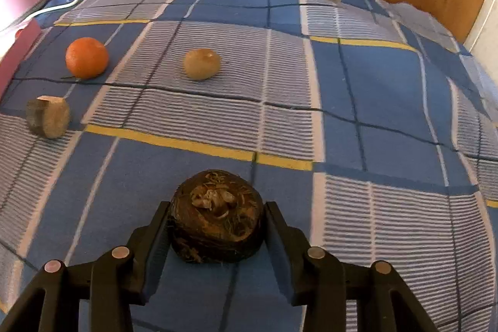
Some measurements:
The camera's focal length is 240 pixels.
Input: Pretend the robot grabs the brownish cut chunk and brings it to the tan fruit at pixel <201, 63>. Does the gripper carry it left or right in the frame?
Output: right
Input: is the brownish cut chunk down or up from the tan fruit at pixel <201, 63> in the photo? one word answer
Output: down
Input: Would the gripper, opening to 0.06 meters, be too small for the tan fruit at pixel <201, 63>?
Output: No.
